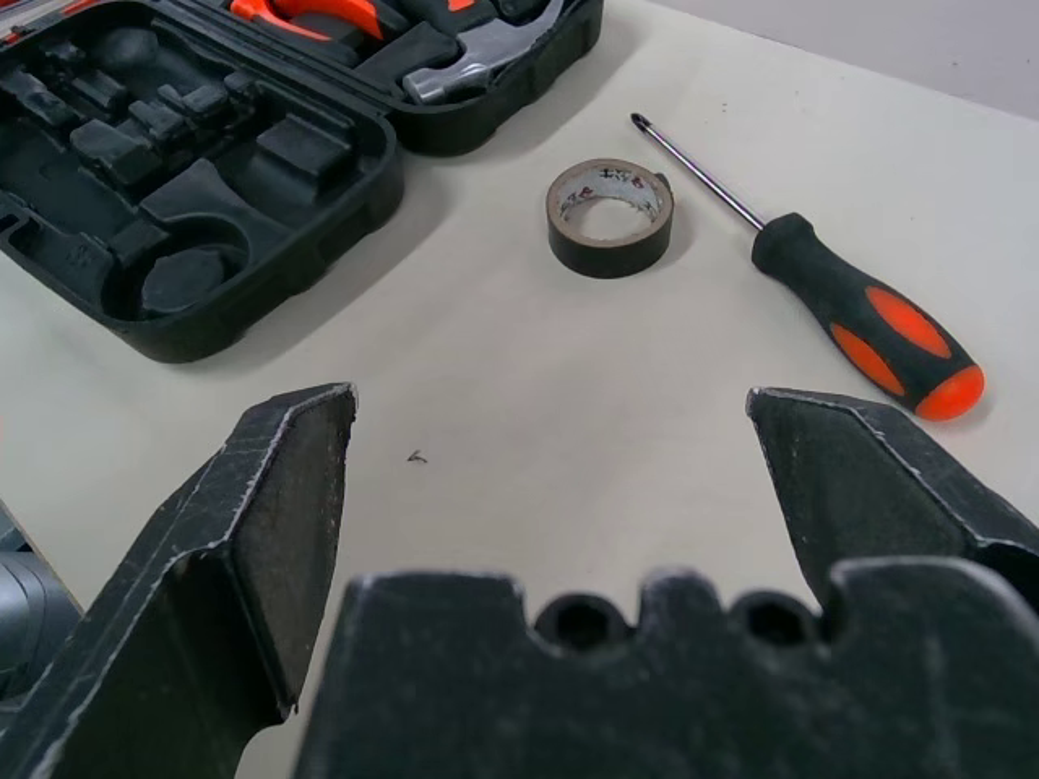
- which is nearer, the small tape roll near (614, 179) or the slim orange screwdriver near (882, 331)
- The slim orange screwdriver is in front.
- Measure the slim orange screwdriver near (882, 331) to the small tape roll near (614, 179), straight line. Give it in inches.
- Estimated: 4.5 inches.
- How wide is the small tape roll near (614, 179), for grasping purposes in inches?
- Just about 1.8 inches.
